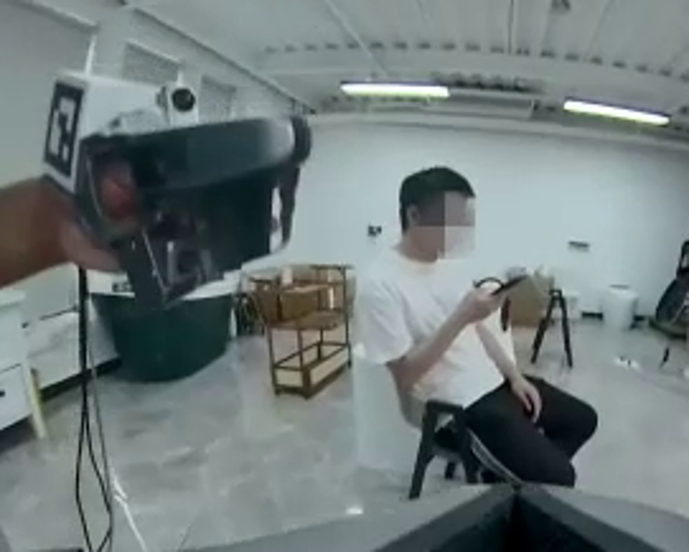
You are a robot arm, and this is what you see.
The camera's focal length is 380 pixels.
1. How far away does the spot at (344, 329) sit from the point where this was shot?
3.70 m
2. From where this photo was taken, how far away is the spot at (509, 123)?
4.41 m
3. From the camera, how far is the spot at (240, 44)?
3.94 m
4. how far the spot at (240, 44) from the spot at (344, 329)
3.10 m
